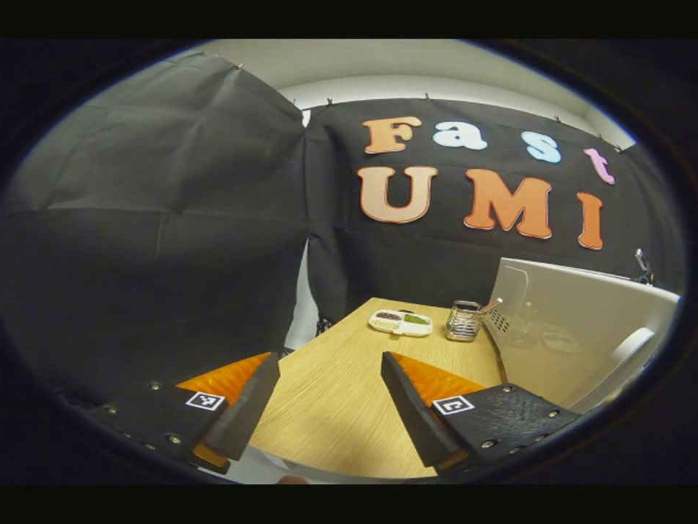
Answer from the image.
Which of point (475, 252) or point (200, 204) is the shorter distance from the camera?
A. point (200, 204)
B. point (475, 252)
A

Which of these two is further from the camera: point (224, 243), point (177, 273)?
A. point (224, 243)
B. point (177, 273)
A

Estimate the real-world distance between point (413, 265) and point (177, 273).
A. 33.0 inches
B. 48.4 inches
C. 22.5 inches
D. 71.1 inches
A

Where along the depth axis is point (196, 396), counting from the camera?
A. 2.6 inches
B. 4.7 inches
A

